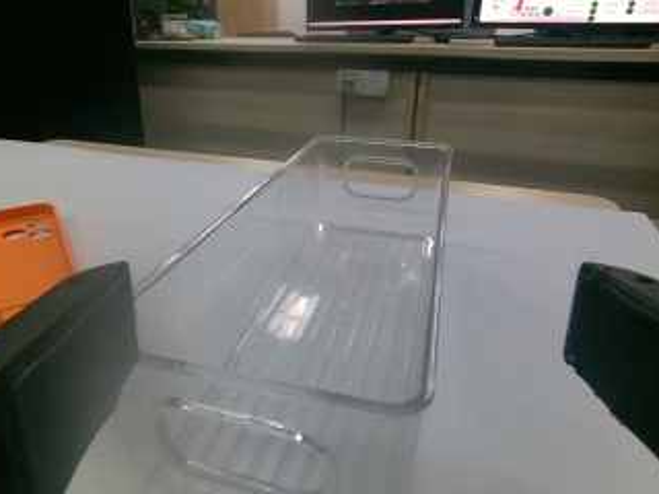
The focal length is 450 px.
what is distance between pixel 627,254 and the bin located at 328,289
(Unit: inches) Spell it out.
Answer: nine inches
what is distance between pixel 174,208 and pixel 548,315
(Unit: inches) Spell it out.
Answer: twelve inches
what is distance between pixel 219,36 and pixel 495,175
(Unit: inches) Spell it out.
Answer: fifty-two inches
what is distance between pixel 550,151 and pixel 83,40
(Unit: inches) Spell it out.
Answer: fifty-eight inches
Find the distance between pixel 548,315 and the camera. (Unit: inches) Spell it out.
Answer: ten inches
i need the depth for pixel 174,208
(Unit: inches) Spell it out.
Answer: sixteen inches
